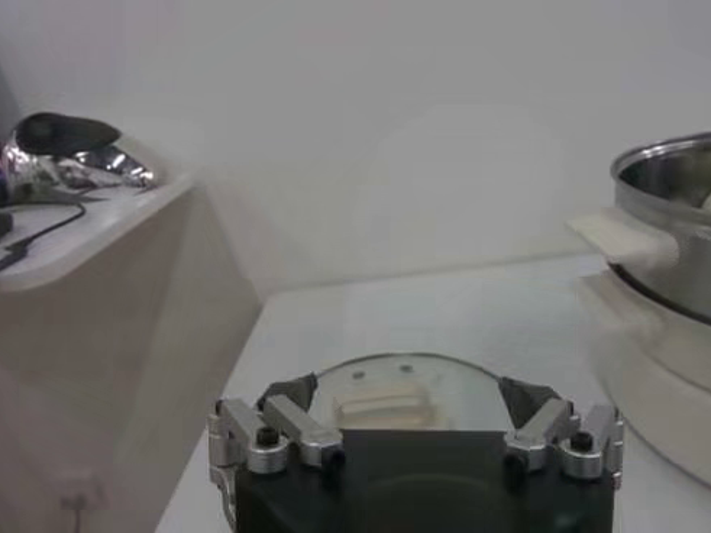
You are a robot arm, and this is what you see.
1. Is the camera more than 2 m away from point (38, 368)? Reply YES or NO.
NO
